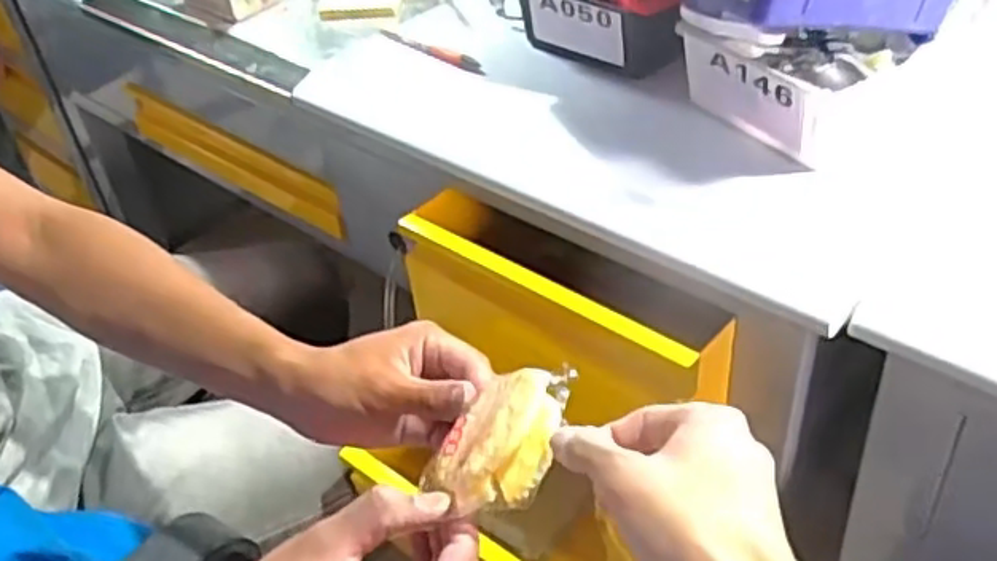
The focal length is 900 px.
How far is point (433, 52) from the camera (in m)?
0.812
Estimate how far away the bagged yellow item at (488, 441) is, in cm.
45.2
